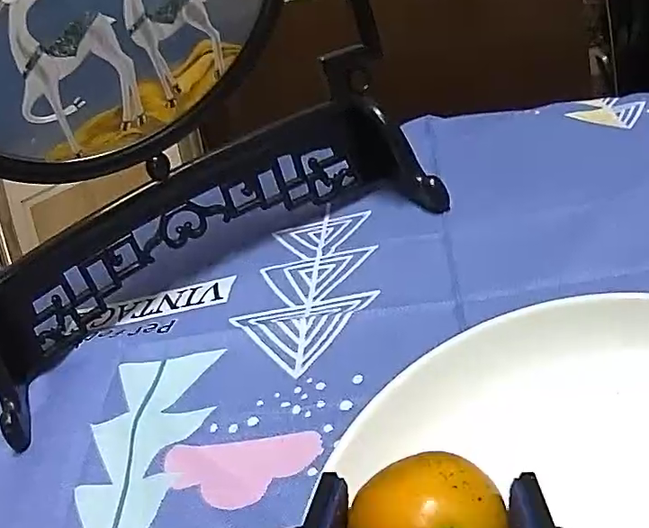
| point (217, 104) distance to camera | 40.7 centimeters |
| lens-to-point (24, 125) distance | 35.3 centimeters |
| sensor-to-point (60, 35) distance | 34.2 centimeters |
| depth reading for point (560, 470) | 20.4 centimeters |
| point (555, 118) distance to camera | 53.7 centimeters |
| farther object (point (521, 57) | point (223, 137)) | Point (223, 137) |
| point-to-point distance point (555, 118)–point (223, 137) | 82.0 centimeters |
